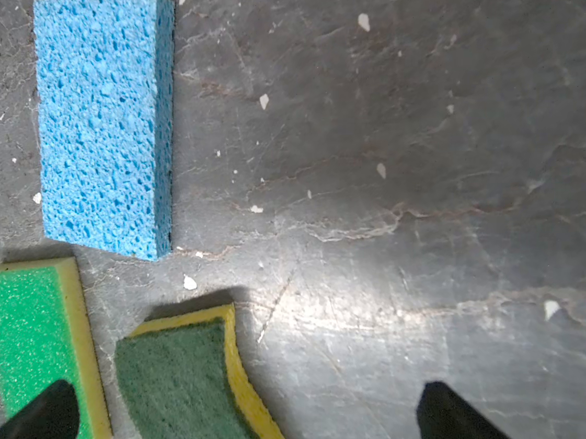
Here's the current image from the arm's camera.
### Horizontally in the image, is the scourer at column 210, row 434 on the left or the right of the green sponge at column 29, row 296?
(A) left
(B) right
B

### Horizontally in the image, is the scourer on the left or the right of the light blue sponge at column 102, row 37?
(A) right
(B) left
A

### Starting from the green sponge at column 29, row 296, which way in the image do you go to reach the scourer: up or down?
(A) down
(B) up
A

